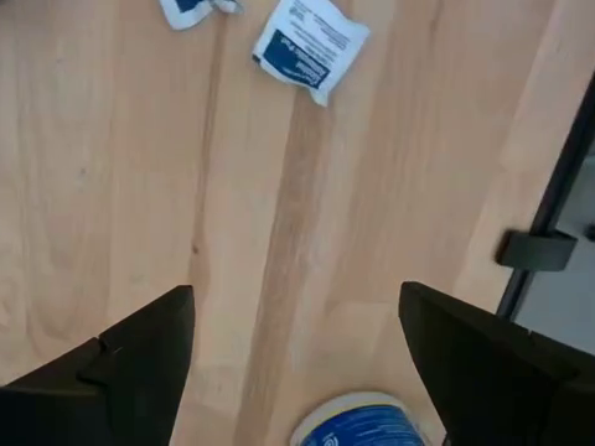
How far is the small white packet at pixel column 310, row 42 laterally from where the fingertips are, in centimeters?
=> 1.7 cm right
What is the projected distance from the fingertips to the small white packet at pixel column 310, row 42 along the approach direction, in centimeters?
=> 12.9 cm
